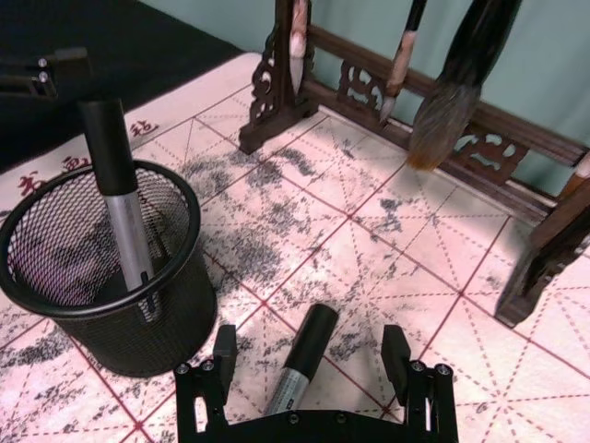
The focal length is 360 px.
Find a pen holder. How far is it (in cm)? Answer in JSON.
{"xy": [157, 323], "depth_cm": 17.3}
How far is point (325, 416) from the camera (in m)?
0.104
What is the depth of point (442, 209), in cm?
30.2
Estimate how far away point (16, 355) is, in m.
0.216
